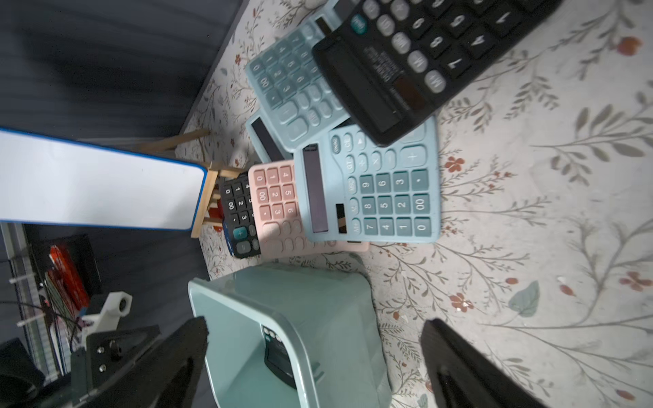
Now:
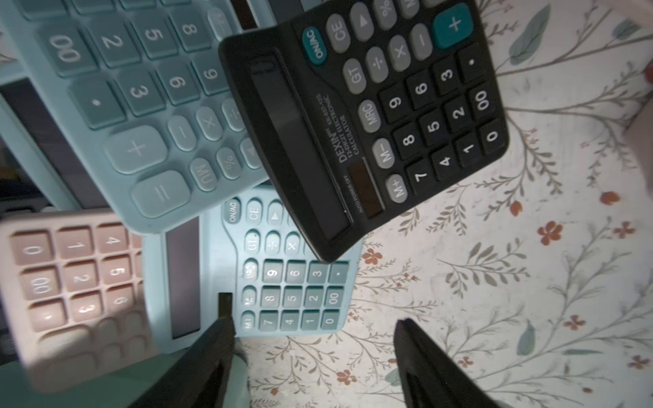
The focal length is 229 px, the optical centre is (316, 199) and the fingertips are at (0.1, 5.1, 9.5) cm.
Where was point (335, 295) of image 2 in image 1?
[421, 201]
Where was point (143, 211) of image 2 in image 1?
[290, 138]
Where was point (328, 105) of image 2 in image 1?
[372, 51]
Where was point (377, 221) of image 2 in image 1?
[423, 112]
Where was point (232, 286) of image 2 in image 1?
[342, 198]
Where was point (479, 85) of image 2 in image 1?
out of view
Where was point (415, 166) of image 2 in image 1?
[445, 55]
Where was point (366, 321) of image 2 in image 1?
[466, 233]
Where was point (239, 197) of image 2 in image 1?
[338, 134]
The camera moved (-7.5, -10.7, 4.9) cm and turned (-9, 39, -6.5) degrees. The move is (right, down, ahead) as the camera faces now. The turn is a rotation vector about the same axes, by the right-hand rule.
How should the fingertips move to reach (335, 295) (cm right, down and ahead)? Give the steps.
Same point in image 1: (421, 201)
Lens distortion: small
With the camera's turn undone = (421, 201) rotated by (9, -39, 6.5) degrees = (259, 167)
Shift in y = 167 − 295 = -128 px
Pixels from centre = 167 − 199 = -32 px
Depth = (focal length × move down − pixels from centre × move ahead) / shift = (229 × (-10.7) − (-32) × 4.9) / (-128) = (-2450.3 − (-156.8)) / (-128) = -2293.5 / (-128) = 17.9 cm
Right of the camera ≈ 1.5 cm
Down from the camera ≈ 7.0 cm
From the fingertips = (right, down, depth) − fingertips = (1.5, 7.0, 17.9) − (0.1, 5.1, 9.5) = (1.4, 1.9, 8.4) cm
If I closed now, would that point be between the fingertips? no
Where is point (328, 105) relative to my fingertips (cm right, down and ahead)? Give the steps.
Same point in image 1: (372, 51)
Lens distortion: small, but non-square pixels can throw off triangulation
Depth ≈ 12.5 cm
Right of the camera ≈ 0.6 cm
Down from the camera ≈ -4.8 cm
From the fingertips = (right, down, depth) − fingertips = (0.6, -4.8, 12.5) − (0.1, 5.1, 9.5) = (0.5, -9.9, 3.0) cm
If I closed now, would that point be between the fingertips? no
